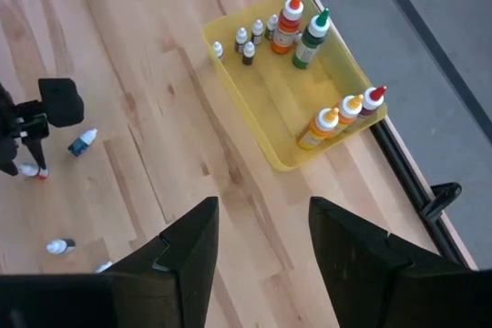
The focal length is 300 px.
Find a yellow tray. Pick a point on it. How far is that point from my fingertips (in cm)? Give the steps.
Where the fingertips would meet: at (269, 211), depth ≈ 10.9 cm
Yellow tray: at (281, 94), depth ≈ 49.6 cm
Forward = object depth − fingertip depth = 49.6 − 10.9 = 38.7 cm
Right of the fingertips ≈ 5.7 cm
Down from the fingertips ≈ -13.1 cm
Distance = √(forward² + right² + down²) = √(38.7² + 5.7² + (-13.1)²) = 41.3 cm
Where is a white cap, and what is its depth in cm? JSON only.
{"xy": [241, 33], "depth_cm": 47.0}
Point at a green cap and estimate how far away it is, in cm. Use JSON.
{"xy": [322, 17], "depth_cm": 41.3}
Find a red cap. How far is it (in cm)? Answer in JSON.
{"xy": [377, 92], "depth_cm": 39.2}
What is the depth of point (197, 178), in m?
0.45
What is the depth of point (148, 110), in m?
0.47
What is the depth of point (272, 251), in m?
0.43
